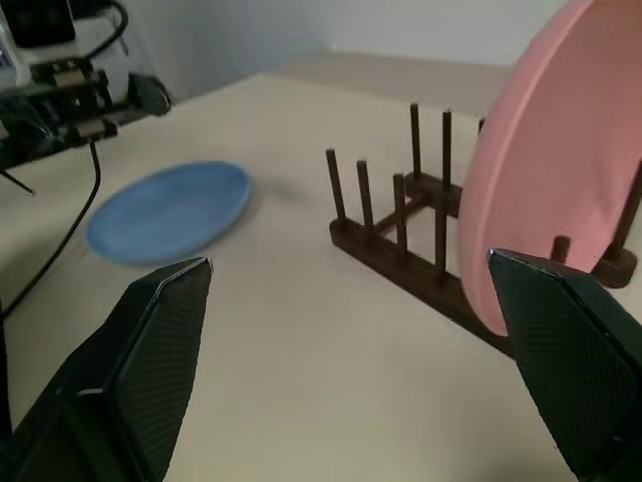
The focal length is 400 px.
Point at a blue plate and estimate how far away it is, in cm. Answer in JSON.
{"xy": [141, 215], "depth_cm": 46.7}
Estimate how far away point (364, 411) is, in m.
0.24
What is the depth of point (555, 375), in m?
0.08
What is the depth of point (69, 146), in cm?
28.9
